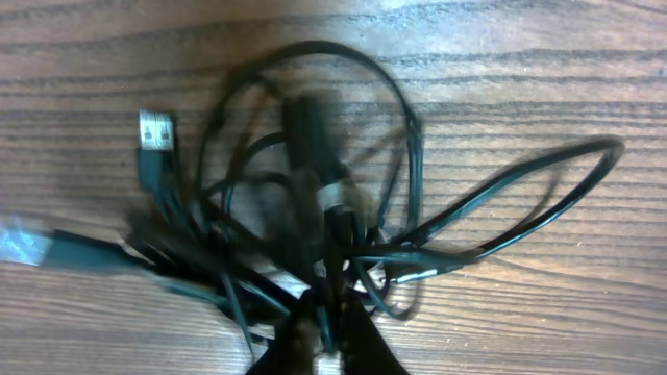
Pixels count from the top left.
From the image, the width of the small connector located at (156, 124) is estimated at 1.3 cm.
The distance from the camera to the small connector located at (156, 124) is 13.7 cm.
